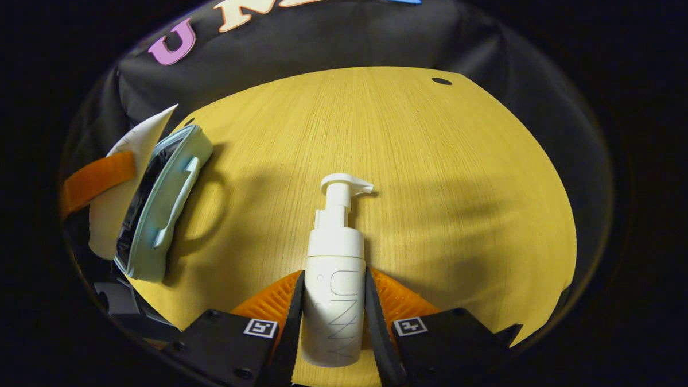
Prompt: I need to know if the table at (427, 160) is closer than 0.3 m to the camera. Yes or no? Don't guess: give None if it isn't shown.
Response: yes

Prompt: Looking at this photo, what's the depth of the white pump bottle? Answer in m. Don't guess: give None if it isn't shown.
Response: 0.120

